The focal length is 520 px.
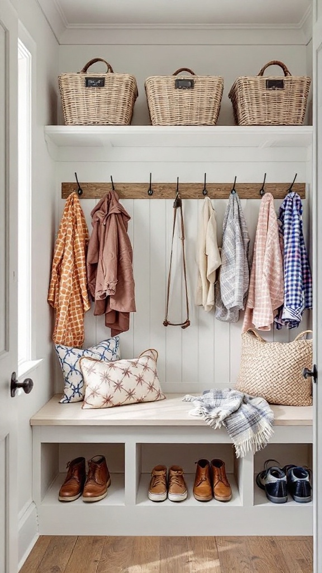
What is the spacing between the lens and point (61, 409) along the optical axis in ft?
8.61

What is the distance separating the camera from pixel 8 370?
1504mm

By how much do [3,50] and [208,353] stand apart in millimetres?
2006

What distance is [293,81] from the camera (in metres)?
2.65

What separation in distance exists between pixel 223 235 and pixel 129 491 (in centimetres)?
142

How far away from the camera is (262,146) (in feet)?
9.64

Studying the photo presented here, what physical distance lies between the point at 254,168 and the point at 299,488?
1.72 meters

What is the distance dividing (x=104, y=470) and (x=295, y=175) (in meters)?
1.91

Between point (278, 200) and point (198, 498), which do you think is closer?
point (198, 498)

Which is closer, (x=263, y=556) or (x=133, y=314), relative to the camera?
(x=263, y=556)

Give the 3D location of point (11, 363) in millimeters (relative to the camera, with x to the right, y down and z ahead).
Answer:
(-441, 226, 1538)

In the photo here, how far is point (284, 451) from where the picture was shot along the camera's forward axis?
118 inches

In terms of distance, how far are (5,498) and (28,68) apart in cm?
188

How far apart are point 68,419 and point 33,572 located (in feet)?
2.10

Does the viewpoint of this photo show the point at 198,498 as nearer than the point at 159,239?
Yes

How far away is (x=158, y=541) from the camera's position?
242 centimetres

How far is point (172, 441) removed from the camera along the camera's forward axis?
8.21 feet

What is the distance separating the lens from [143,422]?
2.46 meters

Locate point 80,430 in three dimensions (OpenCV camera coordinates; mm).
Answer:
(-382, 683, 2488)

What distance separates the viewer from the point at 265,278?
2.79m

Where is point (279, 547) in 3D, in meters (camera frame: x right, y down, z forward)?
(0.54, 1.19, 2.38)
